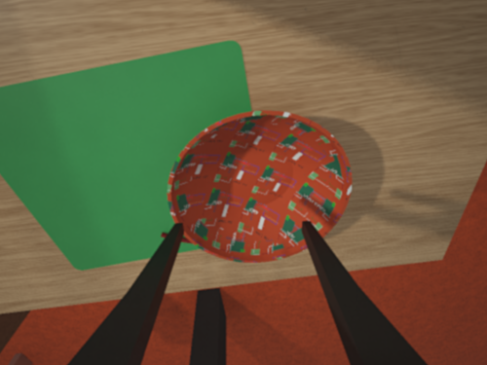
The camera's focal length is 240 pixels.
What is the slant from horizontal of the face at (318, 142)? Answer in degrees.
~50°
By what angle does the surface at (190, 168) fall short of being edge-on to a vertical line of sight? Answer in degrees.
~43°
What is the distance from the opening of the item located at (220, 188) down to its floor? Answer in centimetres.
~5cm
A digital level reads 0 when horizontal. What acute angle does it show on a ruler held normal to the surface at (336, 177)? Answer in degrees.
~34°
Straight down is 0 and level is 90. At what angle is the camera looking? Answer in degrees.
~33°
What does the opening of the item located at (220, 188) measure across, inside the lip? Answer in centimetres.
~19cm
